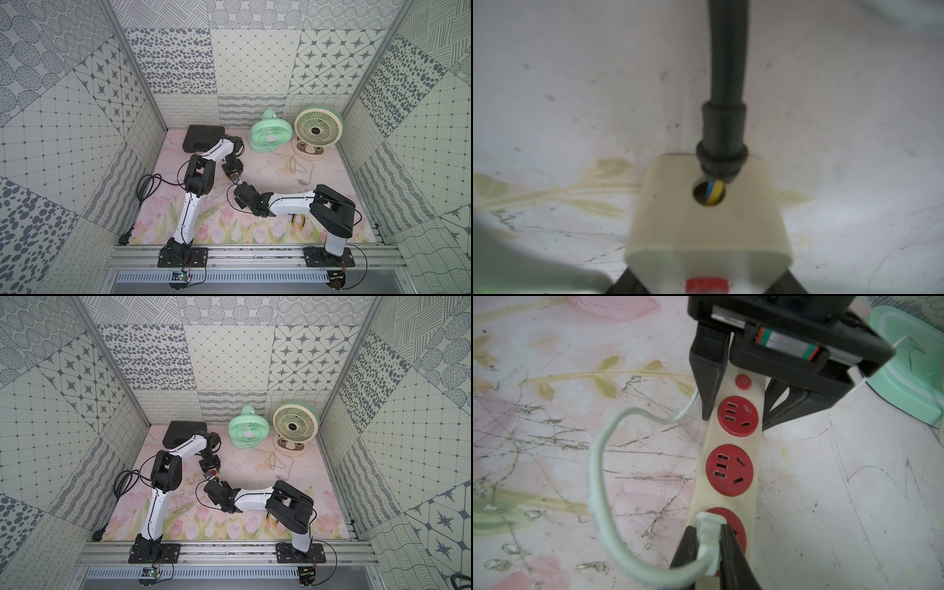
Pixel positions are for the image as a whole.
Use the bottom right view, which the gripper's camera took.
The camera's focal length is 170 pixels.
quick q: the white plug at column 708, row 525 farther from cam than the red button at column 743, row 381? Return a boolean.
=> false
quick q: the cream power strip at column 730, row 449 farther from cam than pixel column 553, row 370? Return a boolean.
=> false
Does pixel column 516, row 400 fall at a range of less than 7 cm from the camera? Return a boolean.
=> false
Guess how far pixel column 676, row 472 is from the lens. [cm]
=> 15.3 cm from the camera.
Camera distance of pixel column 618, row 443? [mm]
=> I'd say 155 mm.
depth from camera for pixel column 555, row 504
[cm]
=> The depth is 13.0 cm.
